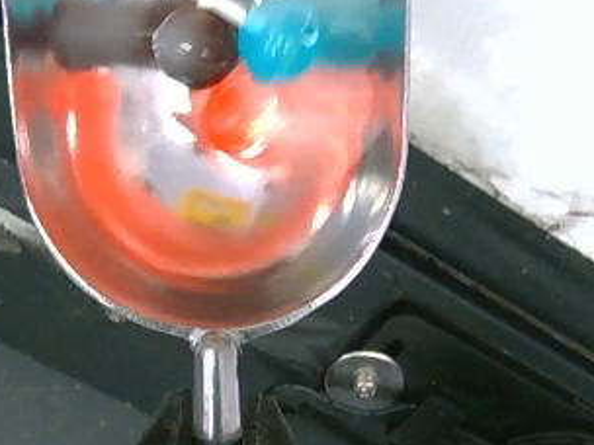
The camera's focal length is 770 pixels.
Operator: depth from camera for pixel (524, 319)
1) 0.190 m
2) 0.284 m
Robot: 2
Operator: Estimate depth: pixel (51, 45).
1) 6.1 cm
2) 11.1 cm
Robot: 2
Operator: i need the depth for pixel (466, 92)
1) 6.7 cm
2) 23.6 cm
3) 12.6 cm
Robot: 2
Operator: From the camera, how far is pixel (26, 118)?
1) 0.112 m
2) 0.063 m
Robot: 1
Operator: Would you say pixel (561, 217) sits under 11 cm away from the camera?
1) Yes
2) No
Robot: 2
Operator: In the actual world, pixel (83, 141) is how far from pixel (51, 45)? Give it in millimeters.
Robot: 14 mm.
